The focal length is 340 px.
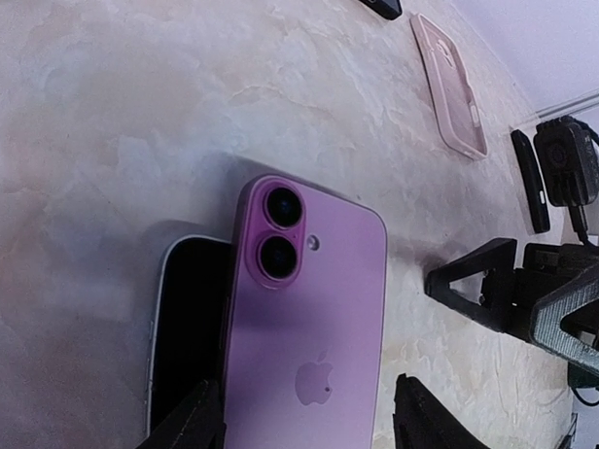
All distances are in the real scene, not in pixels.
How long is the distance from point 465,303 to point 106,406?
20.0cm

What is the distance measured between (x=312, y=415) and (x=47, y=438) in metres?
0.093

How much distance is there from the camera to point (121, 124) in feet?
0.363

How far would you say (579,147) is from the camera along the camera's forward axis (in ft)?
0.490

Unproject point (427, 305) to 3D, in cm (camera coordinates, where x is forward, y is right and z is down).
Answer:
(19.7, 7.8, 5.0)

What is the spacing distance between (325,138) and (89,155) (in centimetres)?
11.3

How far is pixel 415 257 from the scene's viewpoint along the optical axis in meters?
0.199

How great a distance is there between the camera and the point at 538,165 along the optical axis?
44.1 cm

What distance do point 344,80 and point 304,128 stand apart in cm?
5.6

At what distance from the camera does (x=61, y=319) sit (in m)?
0.086

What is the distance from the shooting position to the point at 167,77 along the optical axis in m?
0.125

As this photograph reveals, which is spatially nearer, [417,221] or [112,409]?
[112,409]

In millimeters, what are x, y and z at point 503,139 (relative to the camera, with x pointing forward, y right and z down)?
(381, 263, -110)

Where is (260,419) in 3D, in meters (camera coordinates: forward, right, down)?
(0.101, -0.013, 0.065)

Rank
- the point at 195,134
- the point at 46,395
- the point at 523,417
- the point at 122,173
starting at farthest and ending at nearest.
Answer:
the point at 523,417, the point at 195,134, the point at 122,173, the point at 46,395

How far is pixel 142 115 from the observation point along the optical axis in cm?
11.6

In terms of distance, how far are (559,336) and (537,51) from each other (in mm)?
671

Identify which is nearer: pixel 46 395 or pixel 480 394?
pixel 46 395

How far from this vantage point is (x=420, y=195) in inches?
8.55

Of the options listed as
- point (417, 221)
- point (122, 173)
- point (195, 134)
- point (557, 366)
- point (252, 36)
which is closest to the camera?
point (122, 173)

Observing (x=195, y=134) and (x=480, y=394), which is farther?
(x=480, y=394)

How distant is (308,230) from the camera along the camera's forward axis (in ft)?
0.414

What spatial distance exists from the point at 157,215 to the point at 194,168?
2.4cm
